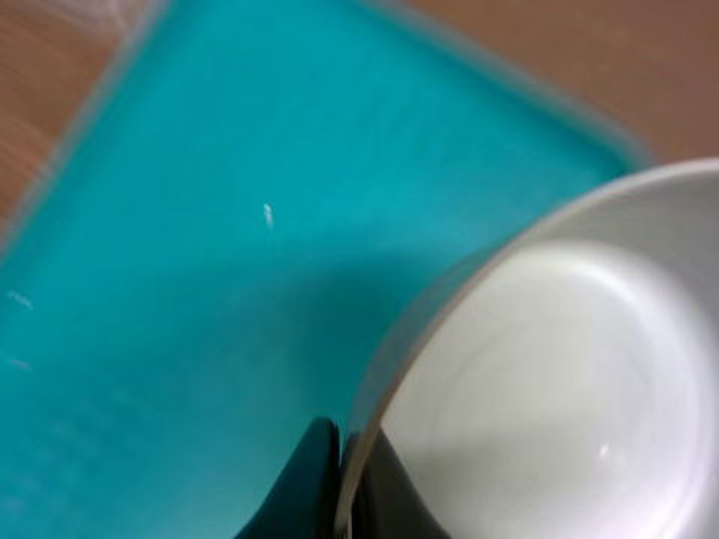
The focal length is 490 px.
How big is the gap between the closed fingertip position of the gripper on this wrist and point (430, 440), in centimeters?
3.8

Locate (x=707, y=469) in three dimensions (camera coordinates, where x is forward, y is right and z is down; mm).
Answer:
(131, 92, 53)

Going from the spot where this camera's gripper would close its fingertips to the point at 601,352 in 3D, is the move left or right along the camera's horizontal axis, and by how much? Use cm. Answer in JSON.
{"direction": "right", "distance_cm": 6.6}

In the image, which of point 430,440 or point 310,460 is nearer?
point 310,460

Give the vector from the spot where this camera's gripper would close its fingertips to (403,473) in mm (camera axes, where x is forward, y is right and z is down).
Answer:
(-24, 10, -5)

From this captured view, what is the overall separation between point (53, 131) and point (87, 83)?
3.2 centimetres

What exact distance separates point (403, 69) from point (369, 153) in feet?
0.16

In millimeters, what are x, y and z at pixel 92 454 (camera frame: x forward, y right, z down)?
(246, -138, 96)

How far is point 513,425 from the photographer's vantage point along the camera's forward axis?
127mm

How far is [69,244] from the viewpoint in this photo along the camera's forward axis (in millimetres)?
251

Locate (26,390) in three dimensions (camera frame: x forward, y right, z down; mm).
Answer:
(247, -175, 63)

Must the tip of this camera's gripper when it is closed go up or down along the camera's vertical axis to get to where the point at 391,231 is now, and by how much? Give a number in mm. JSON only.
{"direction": "up", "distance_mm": 54}

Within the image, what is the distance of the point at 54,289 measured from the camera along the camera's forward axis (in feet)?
0.82

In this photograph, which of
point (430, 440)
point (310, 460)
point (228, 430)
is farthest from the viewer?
point (228, 430)

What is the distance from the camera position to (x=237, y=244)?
0.25 meters

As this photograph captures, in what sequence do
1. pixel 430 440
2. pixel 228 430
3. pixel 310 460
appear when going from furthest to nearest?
pixel 228 430 > pixel 430 440 > pixel 310 460

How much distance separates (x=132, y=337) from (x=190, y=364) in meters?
0.03

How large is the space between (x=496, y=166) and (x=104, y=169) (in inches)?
8.14

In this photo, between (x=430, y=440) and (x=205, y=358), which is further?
(x=205, y=358)

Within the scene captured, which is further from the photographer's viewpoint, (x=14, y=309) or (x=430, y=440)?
(x=14, y=309)

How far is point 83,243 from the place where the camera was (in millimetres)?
251

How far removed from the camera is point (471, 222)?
252mm

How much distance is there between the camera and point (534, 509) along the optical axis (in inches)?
5.10

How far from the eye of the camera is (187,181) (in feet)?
0.83

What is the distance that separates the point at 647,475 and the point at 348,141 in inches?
7.54

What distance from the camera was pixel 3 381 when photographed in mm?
247

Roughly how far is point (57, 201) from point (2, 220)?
34 mm
